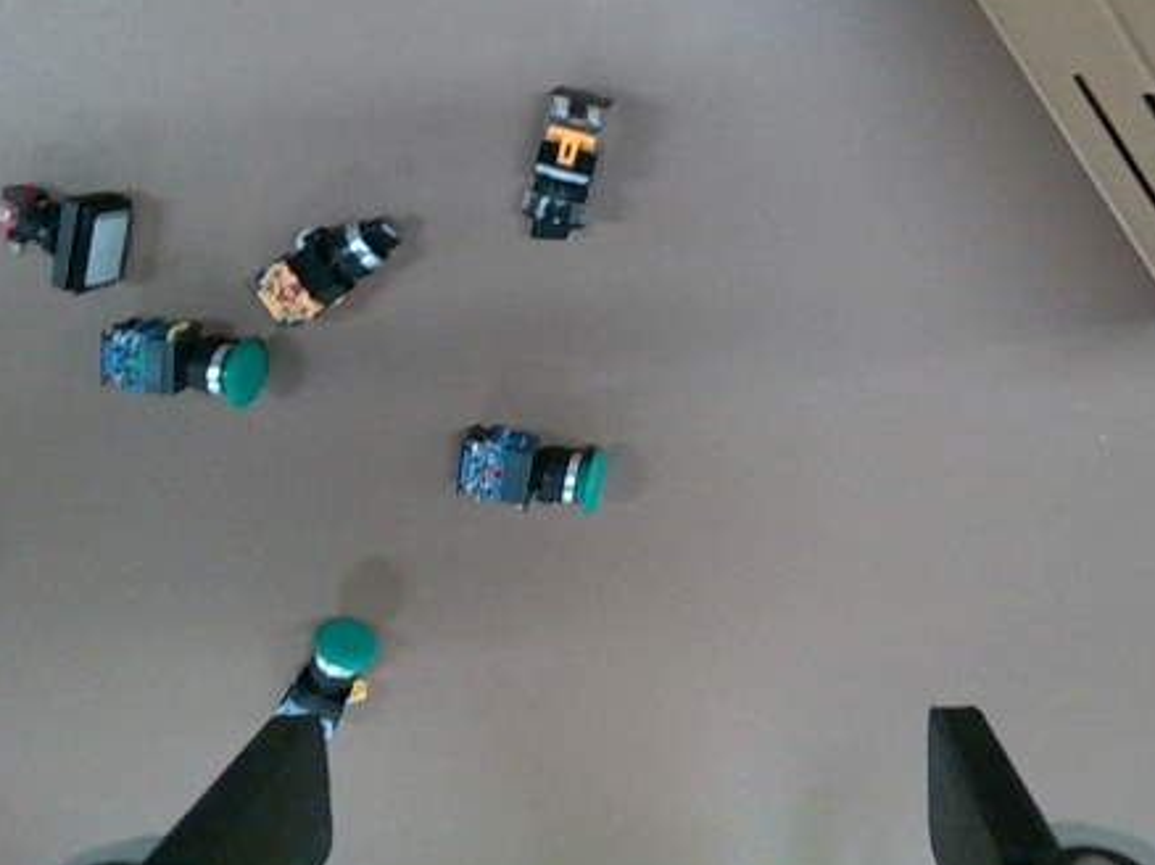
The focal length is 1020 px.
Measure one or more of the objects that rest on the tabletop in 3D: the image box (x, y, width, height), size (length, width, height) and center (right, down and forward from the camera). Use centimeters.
small electronic motor: [253, 216, 148, 111], [8.0, 3.8, 2.7], [-13.1, -9.3, 55.8] cm
small electronic motor: [100, 316, 169, 93], [8.5, 3.7, 3.3], [-21.3, -4.3, 58.6] cm
small electronic motor: [456, 425, 151, 89], [8.1, 3.9, 2.9], [-2.5, 1.8, 59.2] cm

